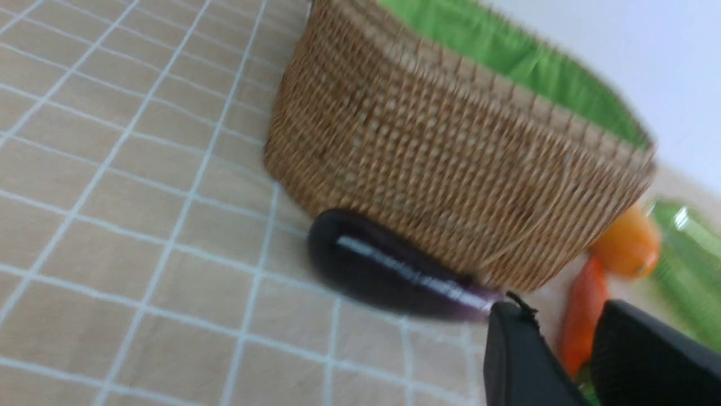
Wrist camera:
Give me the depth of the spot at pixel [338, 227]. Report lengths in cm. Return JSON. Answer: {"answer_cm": 30.0}
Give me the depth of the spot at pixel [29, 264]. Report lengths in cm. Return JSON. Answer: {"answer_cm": 23.2}
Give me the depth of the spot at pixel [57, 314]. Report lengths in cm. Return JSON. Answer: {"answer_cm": 22.2}
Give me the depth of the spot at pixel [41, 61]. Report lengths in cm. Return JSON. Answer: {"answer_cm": 34.3}
